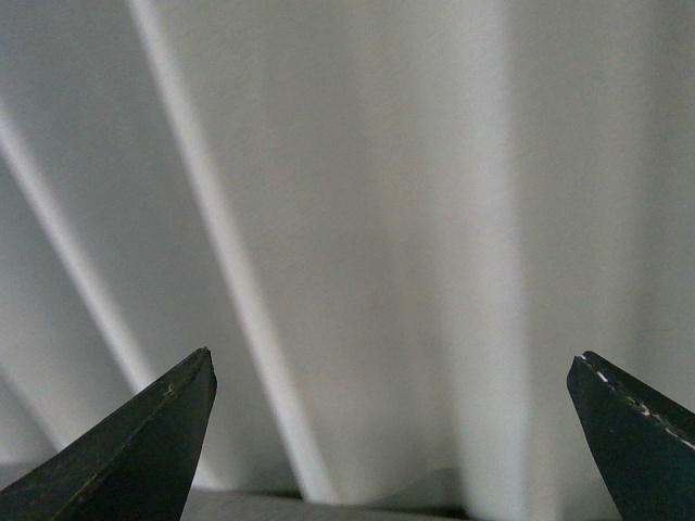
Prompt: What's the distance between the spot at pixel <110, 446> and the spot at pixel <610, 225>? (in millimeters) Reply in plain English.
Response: The spot at pixel <610, 225> lies at a distance from the spot at pixel <110, 446> of about 248 millimeters.

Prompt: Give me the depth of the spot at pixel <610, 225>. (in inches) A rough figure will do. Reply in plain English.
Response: From where the picture was taken, the spot at pixel <610, 225> is about 9 inches away.

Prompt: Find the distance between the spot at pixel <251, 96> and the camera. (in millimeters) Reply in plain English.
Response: The camera sees the spot at pixel <251, 96> at a depth of 232 millimeters.

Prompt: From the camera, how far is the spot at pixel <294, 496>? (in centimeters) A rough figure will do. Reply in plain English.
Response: Measured from the camera, the spot at pixel <294, 496> is 43 centimeters away.

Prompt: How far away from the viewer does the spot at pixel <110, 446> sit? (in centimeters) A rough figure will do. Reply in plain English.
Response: In this image, the depth of the spot at pixel <110, 446> is roughly 7 centimeters.

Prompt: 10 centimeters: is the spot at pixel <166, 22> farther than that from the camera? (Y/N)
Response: Y.

